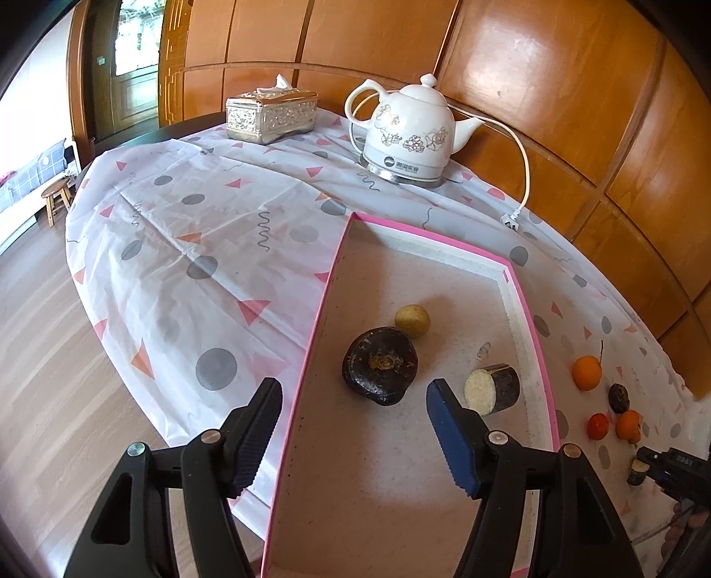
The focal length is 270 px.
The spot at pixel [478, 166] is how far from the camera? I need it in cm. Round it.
Estimated at 45 centimetres.
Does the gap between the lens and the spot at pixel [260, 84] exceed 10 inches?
yes
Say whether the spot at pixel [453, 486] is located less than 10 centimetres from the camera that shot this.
no
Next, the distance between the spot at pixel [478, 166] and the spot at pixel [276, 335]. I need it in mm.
About 500 millimetres apart.
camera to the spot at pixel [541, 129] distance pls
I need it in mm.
Around 325 millimetres.
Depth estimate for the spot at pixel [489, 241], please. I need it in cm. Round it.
Its depth is about 33 centimetres.
